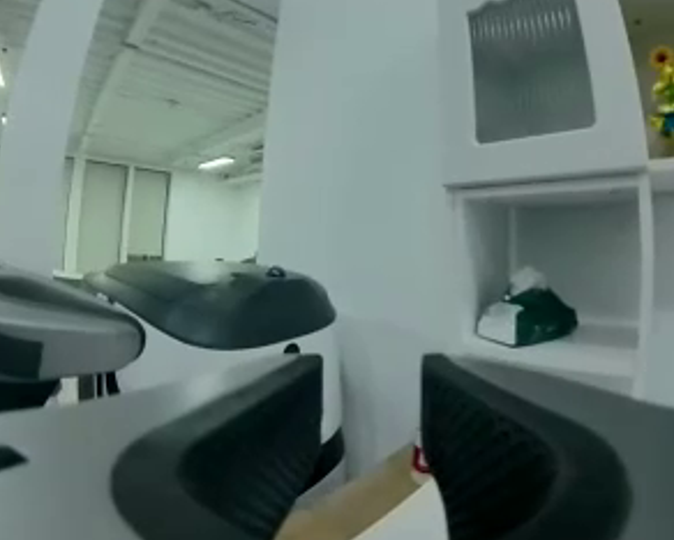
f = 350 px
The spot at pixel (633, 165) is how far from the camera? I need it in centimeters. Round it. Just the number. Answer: 33
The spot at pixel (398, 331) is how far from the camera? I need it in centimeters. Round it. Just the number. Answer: 95
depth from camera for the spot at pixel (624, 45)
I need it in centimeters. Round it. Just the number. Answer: 30
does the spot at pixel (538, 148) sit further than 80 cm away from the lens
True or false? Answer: False
